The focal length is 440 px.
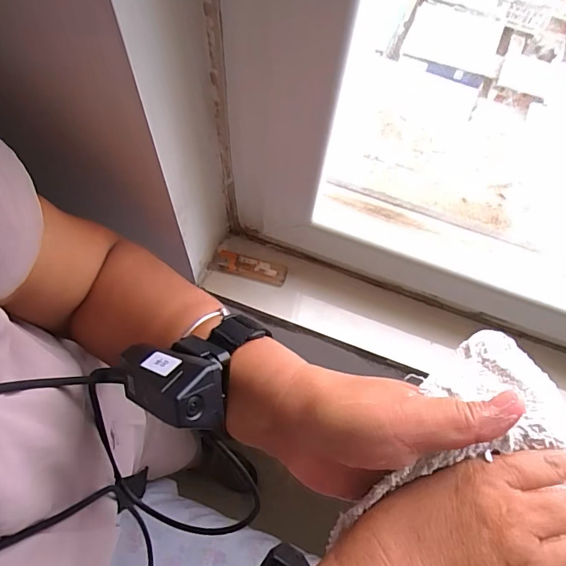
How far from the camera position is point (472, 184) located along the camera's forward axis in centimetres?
60.4

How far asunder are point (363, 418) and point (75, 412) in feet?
0.596

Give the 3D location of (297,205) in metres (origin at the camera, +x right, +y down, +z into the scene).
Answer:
(0.013, -0.074, 0.429)

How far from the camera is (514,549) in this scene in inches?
7.77

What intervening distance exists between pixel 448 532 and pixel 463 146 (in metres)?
0.550

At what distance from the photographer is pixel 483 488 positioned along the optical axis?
212 mm

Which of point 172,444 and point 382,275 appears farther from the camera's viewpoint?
point 172,444

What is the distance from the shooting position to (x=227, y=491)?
113.2 centimetres

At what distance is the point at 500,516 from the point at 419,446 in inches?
1.84

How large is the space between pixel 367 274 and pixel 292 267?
3.35 inches

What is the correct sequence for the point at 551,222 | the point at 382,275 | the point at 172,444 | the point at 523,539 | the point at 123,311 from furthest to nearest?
the point at 172,444, the point at 551,222, the point at 382,275, the point at 123,311, the point at 523,539

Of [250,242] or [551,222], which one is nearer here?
[250,242]

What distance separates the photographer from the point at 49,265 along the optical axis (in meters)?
0.266

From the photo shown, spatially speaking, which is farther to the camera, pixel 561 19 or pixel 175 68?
pixel 561 19

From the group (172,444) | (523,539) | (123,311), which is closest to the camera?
(523,539)

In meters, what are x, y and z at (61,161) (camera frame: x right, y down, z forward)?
(-0.182, -0.099, 0.362)

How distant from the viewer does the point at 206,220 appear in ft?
1.537

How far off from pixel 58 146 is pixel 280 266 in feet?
0.815

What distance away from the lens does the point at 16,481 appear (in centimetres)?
19.9

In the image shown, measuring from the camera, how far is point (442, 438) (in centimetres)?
20.6

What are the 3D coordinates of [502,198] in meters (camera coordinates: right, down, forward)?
(0.289, -0.111, 0.599)

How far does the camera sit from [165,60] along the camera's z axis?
1.068ft

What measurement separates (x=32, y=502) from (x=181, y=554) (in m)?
0.615
